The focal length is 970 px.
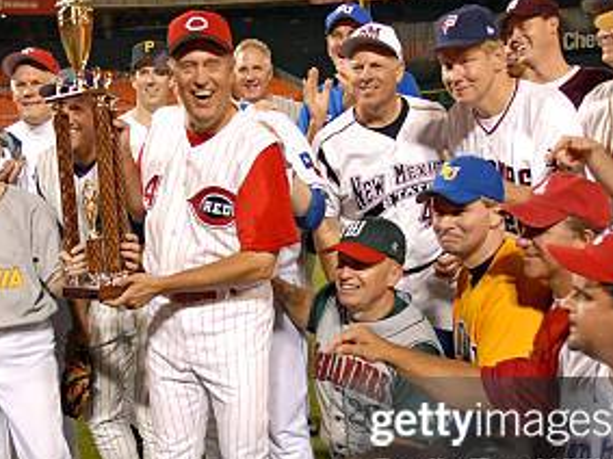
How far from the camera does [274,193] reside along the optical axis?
3.30m

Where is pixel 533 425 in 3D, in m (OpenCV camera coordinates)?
(0.69, 0.60, 2.97)

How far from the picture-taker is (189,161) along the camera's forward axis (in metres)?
3.44

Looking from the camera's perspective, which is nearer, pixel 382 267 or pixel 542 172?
pixel 382 267

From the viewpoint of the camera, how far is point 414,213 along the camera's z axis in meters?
4.29

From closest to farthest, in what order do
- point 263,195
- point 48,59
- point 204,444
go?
point 263,195 → point 204,444 → point 48,59

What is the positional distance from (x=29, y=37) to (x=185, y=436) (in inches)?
1208

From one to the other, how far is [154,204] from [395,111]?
1315 mm

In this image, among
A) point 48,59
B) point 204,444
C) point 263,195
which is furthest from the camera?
point 48,59

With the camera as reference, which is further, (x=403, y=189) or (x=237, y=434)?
(x=403, y=189)

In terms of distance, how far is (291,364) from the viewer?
4066 mm

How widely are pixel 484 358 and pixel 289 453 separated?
115cm

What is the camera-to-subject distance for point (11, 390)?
12.6 ft

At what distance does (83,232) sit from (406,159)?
1.44 m

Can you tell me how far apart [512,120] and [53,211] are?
6.54ft

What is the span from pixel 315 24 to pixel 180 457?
32.5m

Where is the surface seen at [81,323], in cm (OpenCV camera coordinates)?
(-101, 42, 427)

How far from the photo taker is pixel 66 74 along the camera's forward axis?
4.09 metres

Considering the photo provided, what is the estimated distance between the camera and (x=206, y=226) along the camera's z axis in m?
3.42

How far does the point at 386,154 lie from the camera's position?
14.2 ft

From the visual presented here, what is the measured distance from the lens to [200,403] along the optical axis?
139 inches

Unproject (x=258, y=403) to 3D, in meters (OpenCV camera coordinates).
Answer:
(-0.17, 0.62, 3.43)

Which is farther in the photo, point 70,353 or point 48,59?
point 48,59
